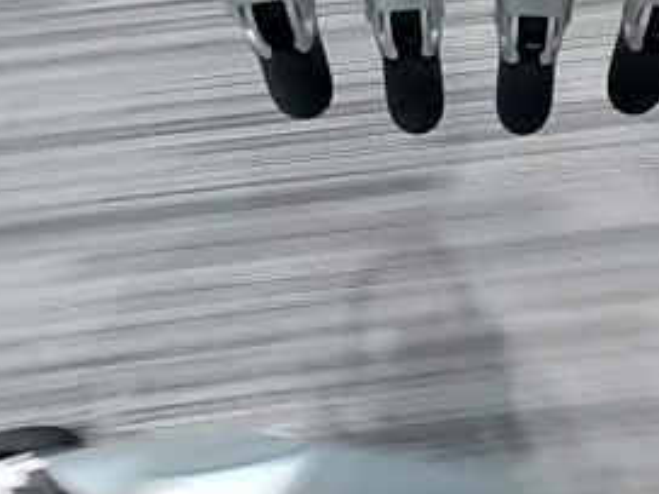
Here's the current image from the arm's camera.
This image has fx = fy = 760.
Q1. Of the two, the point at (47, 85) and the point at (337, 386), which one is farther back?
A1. the point at (47, 85)

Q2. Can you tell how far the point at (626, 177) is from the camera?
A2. 0.608 meters

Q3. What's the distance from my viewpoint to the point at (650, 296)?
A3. 0.576 meters

